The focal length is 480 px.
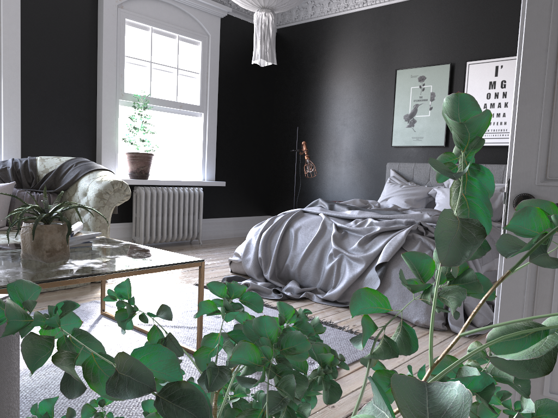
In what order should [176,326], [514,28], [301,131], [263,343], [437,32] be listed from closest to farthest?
[263,343], [176,326], [514,28], [437,32], [301,131]

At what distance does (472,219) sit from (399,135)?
678 centimetres

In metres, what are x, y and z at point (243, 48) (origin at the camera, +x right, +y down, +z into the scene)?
(-0.57, -2.72, 7.69)

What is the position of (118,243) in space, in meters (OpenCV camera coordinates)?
(-1.03, 0.16, 3.11)

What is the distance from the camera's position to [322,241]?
4345 mm

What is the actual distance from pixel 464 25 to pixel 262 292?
14.6 feet

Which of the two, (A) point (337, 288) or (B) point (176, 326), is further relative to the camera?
(A) point (337, 288)

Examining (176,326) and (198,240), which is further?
(198,240)

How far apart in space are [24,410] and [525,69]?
242 cm

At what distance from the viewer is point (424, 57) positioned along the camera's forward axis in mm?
6520

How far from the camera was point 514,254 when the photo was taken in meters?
0.28

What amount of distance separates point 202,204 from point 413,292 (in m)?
6.60

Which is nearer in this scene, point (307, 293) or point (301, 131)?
point (307, 293)

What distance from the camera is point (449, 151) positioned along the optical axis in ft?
20.8

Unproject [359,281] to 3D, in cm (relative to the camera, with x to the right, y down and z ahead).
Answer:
(66, 52, 395)

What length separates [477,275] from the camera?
0.41 m

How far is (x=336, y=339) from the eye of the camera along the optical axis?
10.3 ft

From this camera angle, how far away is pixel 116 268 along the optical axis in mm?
2353

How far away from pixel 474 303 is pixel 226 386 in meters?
3.37

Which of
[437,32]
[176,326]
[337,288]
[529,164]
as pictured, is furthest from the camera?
[437,32]

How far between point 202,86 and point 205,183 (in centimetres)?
141

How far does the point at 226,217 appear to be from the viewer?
775 centimetres

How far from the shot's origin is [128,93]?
20.1 ft
